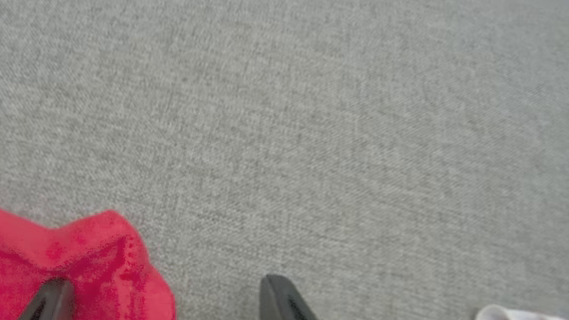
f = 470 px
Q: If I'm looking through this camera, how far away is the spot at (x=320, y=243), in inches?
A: 5.0 inches
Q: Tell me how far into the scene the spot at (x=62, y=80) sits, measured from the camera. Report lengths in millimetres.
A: 127 millimetres
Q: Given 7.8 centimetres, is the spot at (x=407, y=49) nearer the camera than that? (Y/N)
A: N
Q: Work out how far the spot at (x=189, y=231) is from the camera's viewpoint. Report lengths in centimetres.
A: 11.4 centimetres
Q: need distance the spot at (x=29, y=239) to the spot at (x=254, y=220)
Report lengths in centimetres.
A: 5.7 centimetres
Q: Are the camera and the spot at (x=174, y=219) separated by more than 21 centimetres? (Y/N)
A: N
